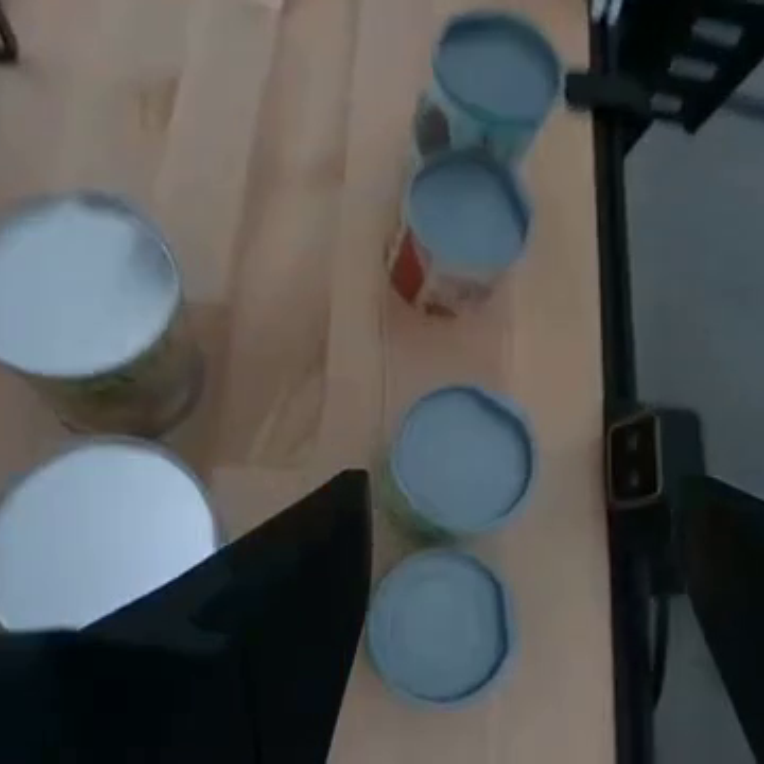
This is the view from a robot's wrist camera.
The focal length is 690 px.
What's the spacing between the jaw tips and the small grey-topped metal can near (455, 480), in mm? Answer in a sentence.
It's 179 millimeters.
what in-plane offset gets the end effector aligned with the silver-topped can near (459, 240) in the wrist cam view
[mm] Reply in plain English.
Needs 17 millimeters left and 10 millimeters up to point at the silver-topped can near (459, 240).
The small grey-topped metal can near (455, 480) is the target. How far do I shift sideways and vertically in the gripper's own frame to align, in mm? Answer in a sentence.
To center the small grey-topped metal can near (455, 480) on the tool axis, the gripper moves 18 millimeters left and 79 millimeters down.
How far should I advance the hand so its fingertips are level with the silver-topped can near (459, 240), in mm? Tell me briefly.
Looks like 227 millimeters.
